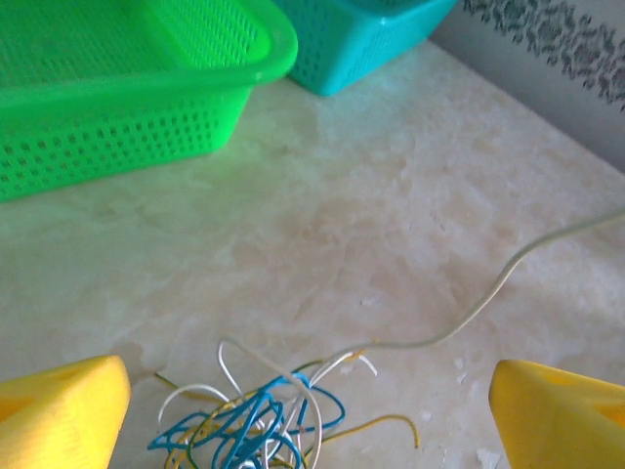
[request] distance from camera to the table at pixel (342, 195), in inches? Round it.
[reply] 13in
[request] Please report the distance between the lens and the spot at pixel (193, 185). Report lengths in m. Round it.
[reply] 0.29m
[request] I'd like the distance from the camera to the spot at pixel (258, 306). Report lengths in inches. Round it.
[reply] 10in
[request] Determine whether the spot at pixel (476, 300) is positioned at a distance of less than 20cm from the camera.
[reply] no
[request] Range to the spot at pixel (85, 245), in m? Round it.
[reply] 0.23m
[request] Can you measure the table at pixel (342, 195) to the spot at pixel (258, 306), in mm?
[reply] 128mm
